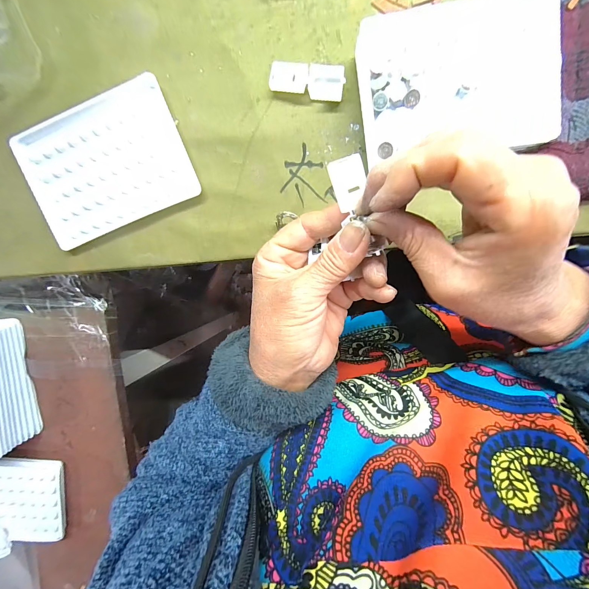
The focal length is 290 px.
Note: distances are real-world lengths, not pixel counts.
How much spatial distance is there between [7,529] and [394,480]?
44.0 centimetres

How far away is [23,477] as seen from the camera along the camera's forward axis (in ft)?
1.064

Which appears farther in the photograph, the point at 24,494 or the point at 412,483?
the point at 24,494

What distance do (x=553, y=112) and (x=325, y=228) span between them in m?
0.183

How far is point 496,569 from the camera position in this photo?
12.1cm

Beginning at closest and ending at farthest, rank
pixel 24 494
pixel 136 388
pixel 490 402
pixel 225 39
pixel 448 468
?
pixel 448 468 < pixel 490 402 < pixel 225 39 < pixel 24 494 < pixel 136 388

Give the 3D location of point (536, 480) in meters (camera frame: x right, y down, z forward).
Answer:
(0.128, 0.099, 0.141)

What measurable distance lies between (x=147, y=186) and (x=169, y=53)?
10.2 cm

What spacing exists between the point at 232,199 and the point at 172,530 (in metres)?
0.254

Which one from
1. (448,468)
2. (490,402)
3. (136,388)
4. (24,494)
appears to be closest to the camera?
(448,468)

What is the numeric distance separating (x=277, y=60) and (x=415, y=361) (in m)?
0.272

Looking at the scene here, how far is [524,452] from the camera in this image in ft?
0.506

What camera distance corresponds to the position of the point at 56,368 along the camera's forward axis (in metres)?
0.325

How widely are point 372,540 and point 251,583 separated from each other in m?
0.065

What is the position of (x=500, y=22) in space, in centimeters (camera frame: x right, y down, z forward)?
(14.2, -18.5, 20.6)

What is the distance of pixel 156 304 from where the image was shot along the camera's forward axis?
1.054m

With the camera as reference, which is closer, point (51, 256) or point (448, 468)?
point (448, 468)

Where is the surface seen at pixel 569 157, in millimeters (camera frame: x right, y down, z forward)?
(202, -99, 210)

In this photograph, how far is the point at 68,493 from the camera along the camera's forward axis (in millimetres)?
332

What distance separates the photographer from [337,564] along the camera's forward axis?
13.6 cm

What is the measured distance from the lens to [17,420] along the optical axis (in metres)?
0.306

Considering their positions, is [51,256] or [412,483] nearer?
[412,483]

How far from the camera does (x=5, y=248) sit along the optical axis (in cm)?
27.6
